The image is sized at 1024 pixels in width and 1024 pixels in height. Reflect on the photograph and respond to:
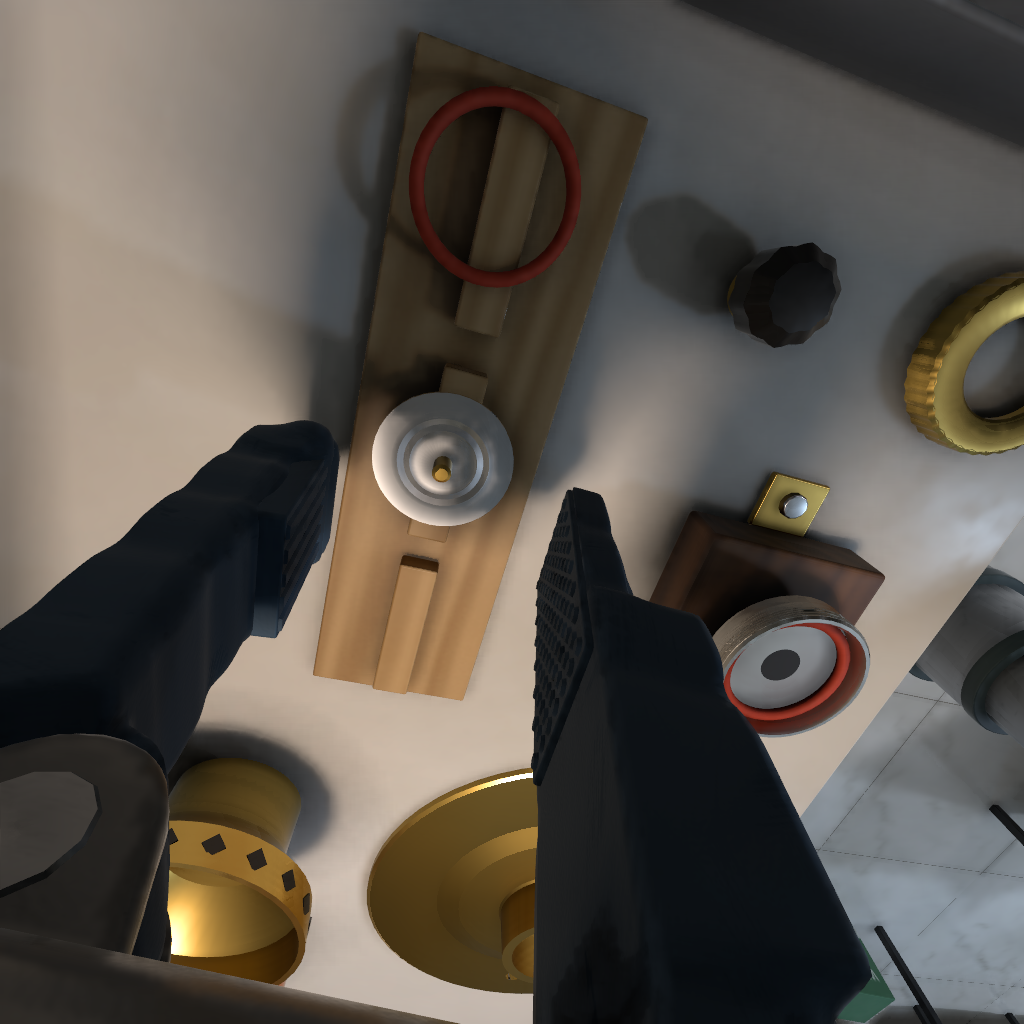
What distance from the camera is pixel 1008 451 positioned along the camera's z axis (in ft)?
0.64

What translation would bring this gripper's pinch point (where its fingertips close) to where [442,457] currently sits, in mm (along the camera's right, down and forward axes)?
(-32, -24, 22)

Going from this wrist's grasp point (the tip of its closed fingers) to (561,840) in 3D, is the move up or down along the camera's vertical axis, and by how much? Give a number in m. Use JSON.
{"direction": "down", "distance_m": 0.036}

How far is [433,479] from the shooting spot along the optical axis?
0.17 meters

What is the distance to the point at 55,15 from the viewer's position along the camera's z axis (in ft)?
0.43

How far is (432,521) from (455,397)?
4.4 cm

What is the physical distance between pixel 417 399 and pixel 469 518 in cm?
4.4

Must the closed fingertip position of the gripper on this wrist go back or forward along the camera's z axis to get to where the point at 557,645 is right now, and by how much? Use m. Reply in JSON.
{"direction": "back", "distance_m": 0.049}

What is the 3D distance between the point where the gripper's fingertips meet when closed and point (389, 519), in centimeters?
7.0

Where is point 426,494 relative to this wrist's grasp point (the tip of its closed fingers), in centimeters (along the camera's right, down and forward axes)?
(-3.9, -1.3, 3.0)

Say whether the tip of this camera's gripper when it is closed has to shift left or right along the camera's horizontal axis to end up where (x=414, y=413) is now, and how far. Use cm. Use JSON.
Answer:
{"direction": "left", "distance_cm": 4.1}

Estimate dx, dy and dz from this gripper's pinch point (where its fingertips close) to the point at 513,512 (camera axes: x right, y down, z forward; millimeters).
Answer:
(-10, -7, 45)

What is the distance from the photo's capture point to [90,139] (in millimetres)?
141

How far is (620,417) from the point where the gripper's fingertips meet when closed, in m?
0.06

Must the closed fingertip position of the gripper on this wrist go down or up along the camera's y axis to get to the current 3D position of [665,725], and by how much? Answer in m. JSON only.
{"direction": "down", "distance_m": 0.018}

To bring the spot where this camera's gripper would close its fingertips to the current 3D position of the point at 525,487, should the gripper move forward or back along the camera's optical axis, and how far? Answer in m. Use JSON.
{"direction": "forward", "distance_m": 0.041}

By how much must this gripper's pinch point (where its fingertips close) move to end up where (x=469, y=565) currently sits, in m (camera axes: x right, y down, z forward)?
(-0.026, 0.013, 0.053)

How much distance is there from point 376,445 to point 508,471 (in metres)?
0.04

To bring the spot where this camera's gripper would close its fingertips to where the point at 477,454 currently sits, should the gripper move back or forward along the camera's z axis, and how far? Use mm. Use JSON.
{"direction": "forward", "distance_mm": 25}

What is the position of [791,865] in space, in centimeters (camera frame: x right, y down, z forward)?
(2.6, 3.3, 4.9)
